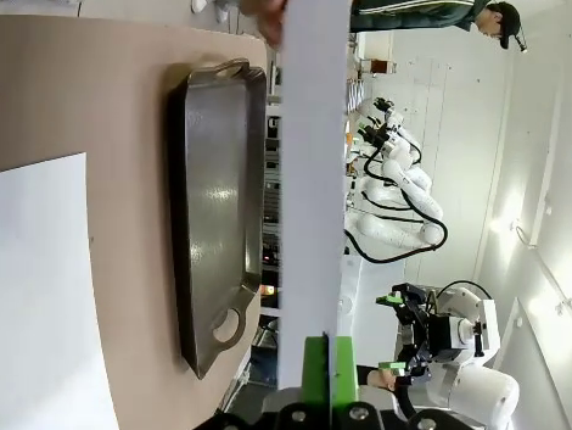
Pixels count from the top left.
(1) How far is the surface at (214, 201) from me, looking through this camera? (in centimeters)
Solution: 61.6 centimeters
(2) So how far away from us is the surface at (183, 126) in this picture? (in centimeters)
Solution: 44.1 centimeters
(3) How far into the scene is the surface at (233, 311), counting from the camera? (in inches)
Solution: 28.3 inches
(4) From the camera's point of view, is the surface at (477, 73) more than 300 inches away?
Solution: nope
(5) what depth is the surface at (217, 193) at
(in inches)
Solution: 24.4 inches
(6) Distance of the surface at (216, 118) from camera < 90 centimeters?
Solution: yep
